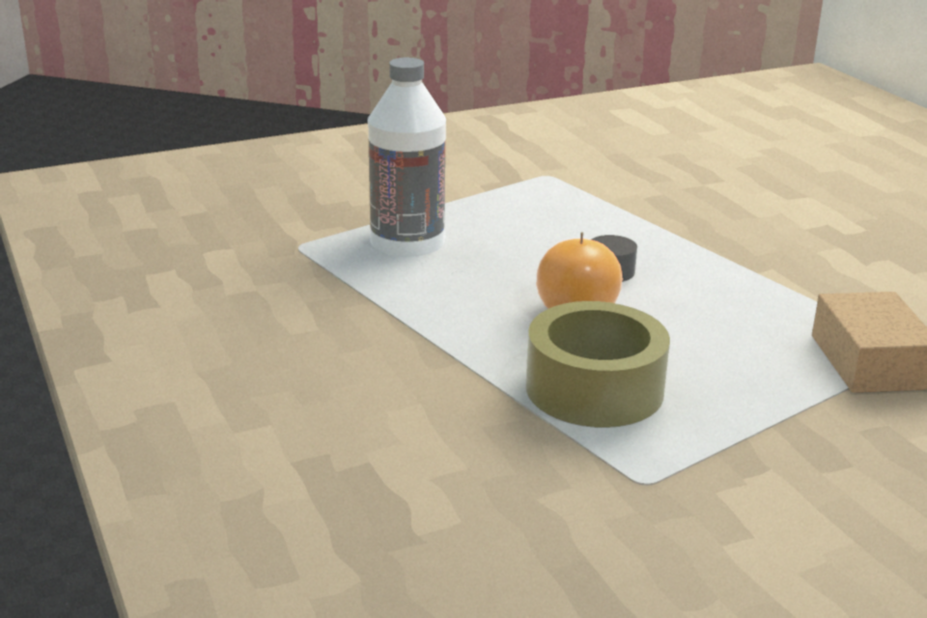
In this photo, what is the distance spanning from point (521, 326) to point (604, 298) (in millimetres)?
73

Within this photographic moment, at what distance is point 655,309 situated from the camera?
3.459 feet

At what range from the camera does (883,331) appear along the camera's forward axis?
944mm

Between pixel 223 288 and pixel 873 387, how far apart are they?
1.783 ft

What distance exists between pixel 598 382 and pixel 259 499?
248mm

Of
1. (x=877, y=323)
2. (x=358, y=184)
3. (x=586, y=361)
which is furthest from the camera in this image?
(x=358, y=184)

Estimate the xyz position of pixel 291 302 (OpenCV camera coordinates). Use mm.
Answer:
(-147, -5, 1058)

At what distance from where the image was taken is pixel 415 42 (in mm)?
4086

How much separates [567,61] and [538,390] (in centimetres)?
318.5

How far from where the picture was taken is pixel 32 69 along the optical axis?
4565 mm

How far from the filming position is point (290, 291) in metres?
1.076

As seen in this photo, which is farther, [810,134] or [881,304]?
[810,134]

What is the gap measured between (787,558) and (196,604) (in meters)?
0.361

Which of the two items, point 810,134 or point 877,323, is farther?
point 810,134

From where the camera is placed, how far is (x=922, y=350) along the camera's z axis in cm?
92.8

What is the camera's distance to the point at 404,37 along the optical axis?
408.8 centimetres

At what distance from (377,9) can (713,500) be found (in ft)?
11.363

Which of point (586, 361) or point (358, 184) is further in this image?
point (358, 184)

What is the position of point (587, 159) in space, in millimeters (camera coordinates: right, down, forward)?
(137, -164, 1364)

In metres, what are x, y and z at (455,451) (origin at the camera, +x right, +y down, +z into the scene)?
(-0.006, 0.100, 0.867)

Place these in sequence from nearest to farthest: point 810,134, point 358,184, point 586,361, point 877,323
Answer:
1. point 586,361
2. point 877,323
3. point 358,184
4. point 810,134

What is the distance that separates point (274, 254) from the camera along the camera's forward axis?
1140 millimetres

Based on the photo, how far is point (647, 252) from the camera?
45.41 inches
